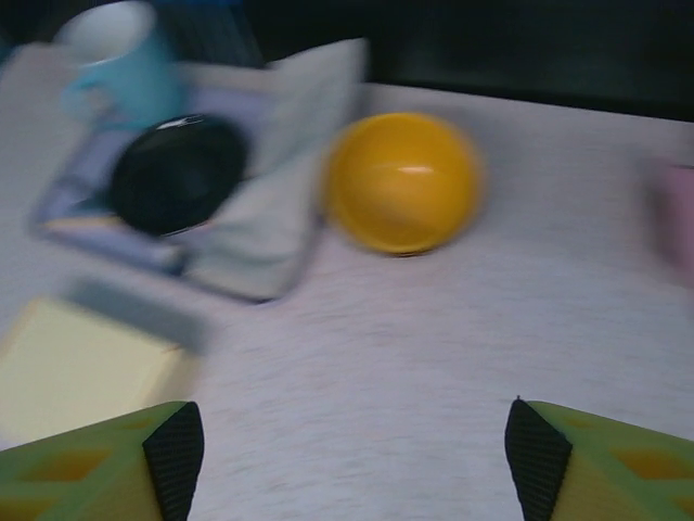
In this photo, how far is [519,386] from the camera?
308 millimetres

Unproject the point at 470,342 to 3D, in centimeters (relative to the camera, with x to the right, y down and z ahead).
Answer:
(9.4, 6.0, 32.7)

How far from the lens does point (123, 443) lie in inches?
2.72

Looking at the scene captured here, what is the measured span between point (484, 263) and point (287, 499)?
0.772ft

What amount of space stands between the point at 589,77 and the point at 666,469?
40.5cm

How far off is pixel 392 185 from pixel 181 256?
20.3cm

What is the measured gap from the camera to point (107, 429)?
2.94 inches

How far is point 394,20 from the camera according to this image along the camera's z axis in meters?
0.385

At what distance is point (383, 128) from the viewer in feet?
1.057

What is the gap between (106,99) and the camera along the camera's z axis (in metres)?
0.404

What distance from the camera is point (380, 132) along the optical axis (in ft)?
1.062

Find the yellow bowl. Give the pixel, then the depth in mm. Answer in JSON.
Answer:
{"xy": [403, 182], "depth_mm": 338}

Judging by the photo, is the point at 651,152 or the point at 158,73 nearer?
the point at 651,152

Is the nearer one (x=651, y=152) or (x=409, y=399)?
(x=409, y=399)

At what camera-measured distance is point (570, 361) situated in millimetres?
310

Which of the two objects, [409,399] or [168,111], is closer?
[409,399]

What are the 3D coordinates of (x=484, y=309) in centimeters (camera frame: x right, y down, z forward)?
(10.7, 3.6, 33.6)

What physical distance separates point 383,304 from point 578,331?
149 mm
